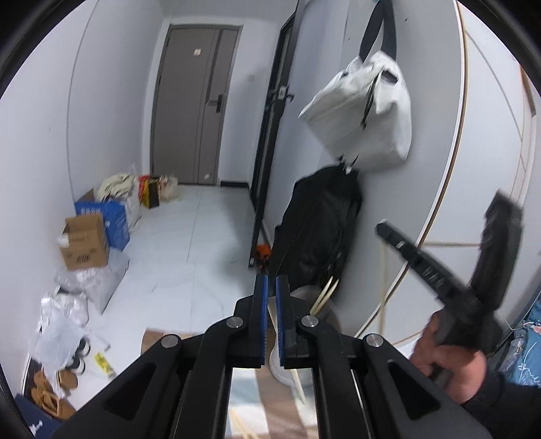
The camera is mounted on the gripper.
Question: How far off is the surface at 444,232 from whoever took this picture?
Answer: Roughly 37 centimeters.

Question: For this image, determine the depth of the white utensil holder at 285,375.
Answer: Somewhere near 32 centimeters.

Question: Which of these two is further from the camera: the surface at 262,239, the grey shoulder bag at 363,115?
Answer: The surface at 262,239 is deeper.

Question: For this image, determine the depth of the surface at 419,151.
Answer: 33 centimeters from the camera.

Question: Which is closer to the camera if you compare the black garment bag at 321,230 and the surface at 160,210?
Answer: The black garment bag at 321,230, by the look of it.

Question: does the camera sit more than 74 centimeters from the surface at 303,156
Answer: Yes.

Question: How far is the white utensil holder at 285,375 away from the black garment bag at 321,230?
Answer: They're about 33 centimeters apart.

